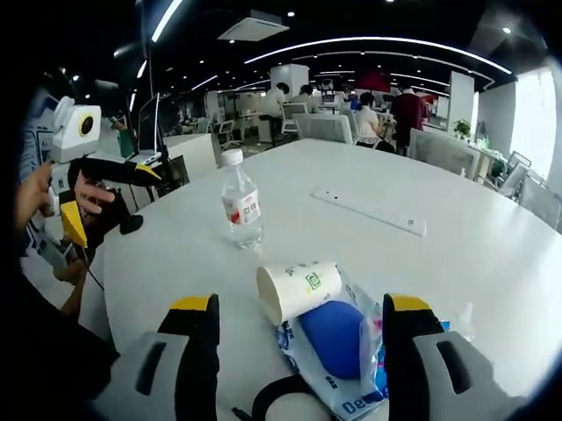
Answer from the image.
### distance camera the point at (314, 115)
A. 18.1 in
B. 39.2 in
B

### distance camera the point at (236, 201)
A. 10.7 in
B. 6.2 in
A

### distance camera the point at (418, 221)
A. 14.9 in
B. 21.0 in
A

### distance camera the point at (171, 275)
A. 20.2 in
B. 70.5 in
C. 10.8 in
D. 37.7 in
C

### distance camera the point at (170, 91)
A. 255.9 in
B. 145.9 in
B

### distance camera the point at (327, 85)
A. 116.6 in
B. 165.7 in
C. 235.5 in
A

